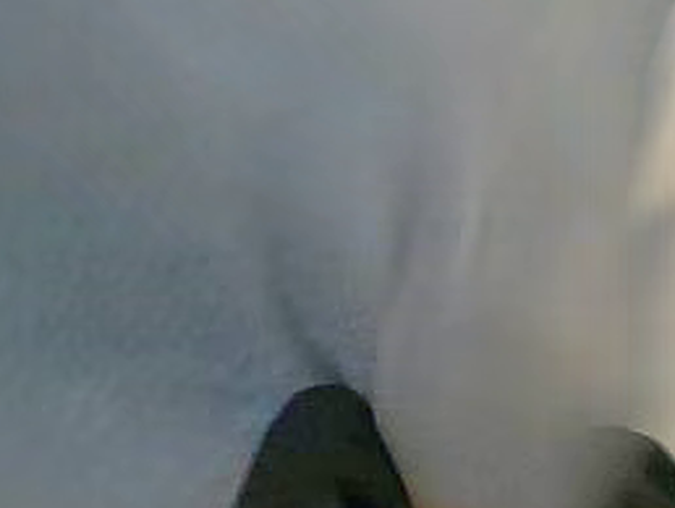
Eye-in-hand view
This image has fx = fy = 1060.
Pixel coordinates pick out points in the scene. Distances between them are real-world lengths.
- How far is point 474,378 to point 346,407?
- Just about 1 cm.
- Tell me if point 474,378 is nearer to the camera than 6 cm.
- Nope.
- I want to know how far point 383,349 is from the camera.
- The camera is 10 cm from point 383,349.
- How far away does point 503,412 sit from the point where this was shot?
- I'd estimate 7 cm.
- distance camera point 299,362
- Its depth is about 10 cm.
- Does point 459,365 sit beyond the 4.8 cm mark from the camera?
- Yep.
